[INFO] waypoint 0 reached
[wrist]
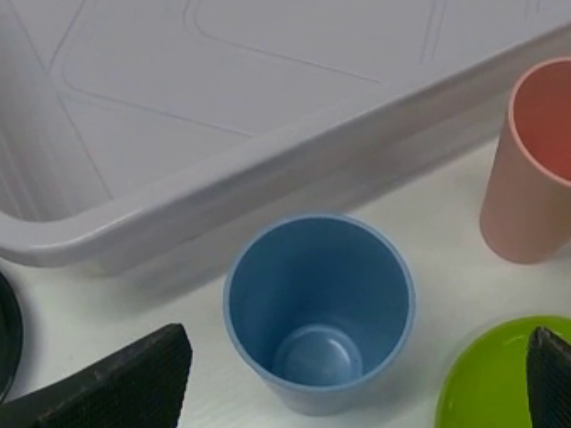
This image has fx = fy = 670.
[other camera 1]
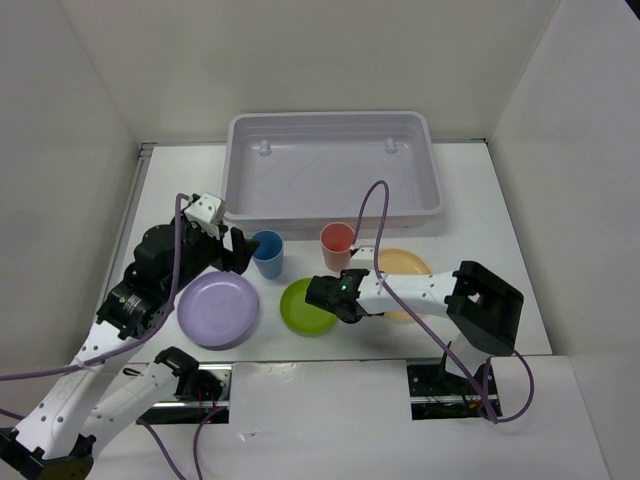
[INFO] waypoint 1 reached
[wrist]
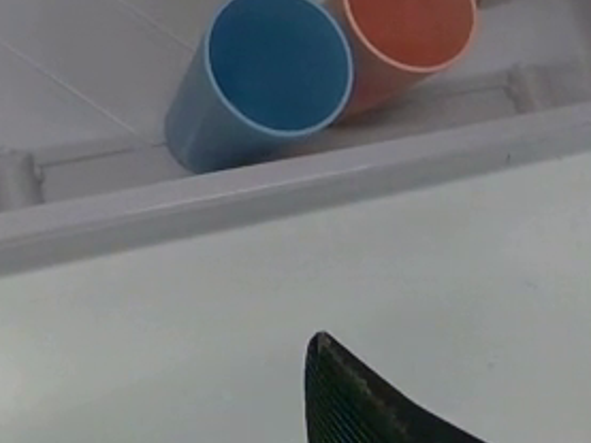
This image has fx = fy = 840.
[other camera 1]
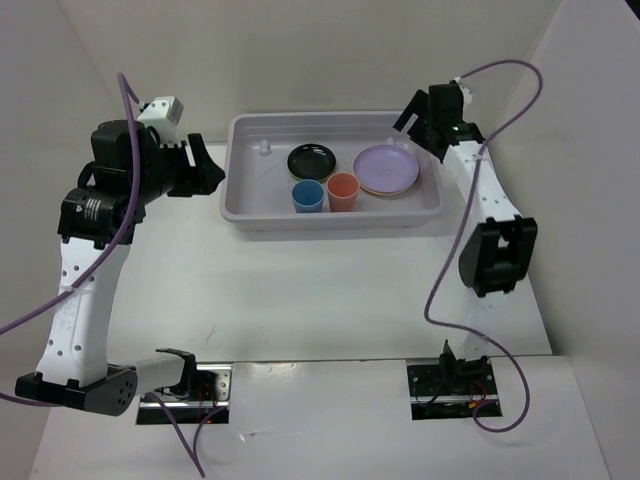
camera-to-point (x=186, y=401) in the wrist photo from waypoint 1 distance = 528 millimetres
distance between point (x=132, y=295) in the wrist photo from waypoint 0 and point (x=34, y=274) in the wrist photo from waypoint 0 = 65 millimetres
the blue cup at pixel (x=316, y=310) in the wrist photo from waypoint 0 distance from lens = 408 millimetres
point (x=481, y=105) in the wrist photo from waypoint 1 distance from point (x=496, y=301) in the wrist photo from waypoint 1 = 151 millimetres
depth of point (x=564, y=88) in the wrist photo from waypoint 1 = 705 millimetres
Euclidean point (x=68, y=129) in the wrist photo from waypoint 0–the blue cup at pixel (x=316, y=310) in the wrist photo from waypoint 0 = 227 millimetres
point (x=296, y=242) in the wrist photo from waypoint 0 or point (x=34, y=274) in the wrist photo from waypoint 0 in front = Point (x=296, y=242) in the wrist photo from waypoint 0
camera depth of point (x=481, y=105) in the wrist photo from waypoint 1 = 673 millimetres
